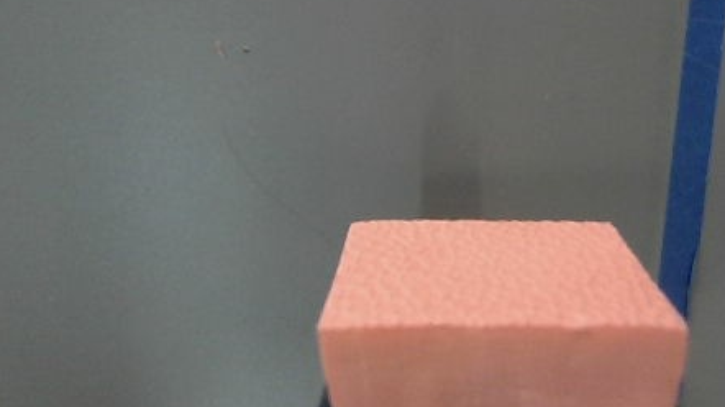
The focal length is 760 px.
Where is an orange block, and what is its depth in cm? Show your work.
Pixel: (504, 355)
Endpoints: (325, 374), (681, 374)
Size in pixels = 681 - 325 = 356 px
Actual size ≈ 5.8 cm
Distance = focal length * actual size / size in pixels = 760 * 5.8 / 356 = 12.4 cm
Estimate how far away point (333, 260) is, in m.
0.211
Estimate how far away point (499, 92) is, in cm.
20.4
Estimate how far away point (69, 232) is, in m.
0.216
